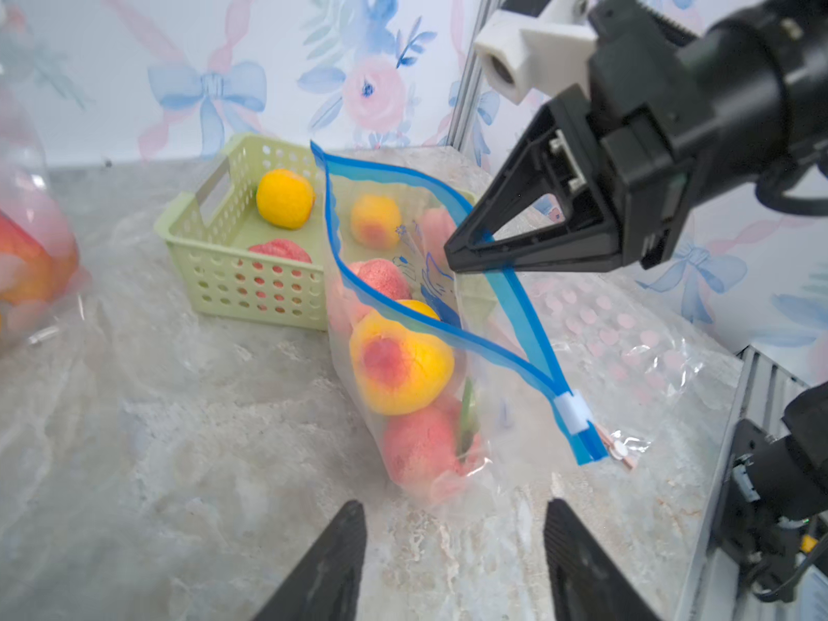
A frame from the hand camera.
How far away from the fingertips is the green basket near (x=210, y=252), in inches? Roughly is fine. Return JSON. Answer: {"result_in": 11}
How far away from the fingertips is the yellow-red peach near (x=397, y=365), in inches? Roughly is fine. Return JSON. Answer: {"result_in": 4}
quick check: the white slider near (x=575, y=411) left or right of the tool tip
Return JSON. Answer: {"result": "right"}
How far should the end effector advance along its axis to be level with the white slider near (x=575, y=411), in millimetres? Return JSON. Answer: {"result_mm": 43}
